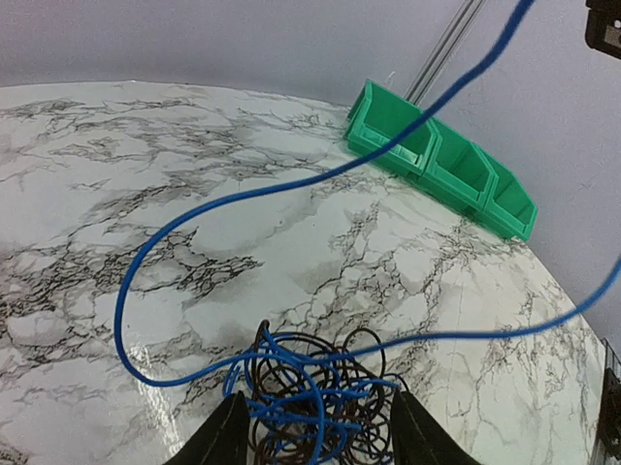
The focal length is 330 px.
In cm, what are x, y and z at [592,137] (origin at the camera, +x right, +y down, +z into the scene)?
(54.7, -20.3, 46.8)

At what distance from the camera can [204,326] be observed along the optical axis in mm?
190

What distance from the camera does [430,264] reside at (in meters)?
0.350

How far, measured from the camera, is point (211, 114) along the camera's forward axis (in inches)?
14.66

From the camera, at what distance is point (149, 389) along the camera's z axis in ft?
0.488

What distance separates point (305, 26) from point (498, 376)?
0.562 m

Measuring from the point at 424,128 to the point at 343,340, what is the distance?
0.389m

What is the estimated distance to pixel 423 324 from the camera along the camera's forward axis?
0.914 feet

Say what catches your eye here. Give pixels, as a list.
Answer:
- wad (312, 373)

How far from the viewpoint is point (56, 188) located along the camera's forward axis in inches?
7.89

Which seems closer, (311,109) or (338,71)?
(311,109)

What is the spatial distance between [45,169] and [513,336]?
50.9cm

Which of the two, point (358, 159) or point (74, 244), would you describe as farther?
point (358, 159)

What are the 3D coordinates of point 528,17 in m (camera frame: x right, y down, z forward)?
(0.465, -0.487, 0.501)

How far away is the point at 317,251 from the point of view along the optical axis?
28.5cm

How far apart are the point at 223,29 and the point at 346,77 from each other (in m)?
0.286

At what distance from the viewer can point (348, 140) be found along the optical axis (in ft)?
1.507

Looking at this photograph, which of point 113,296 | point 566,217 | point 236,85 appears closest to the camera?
point 113,296
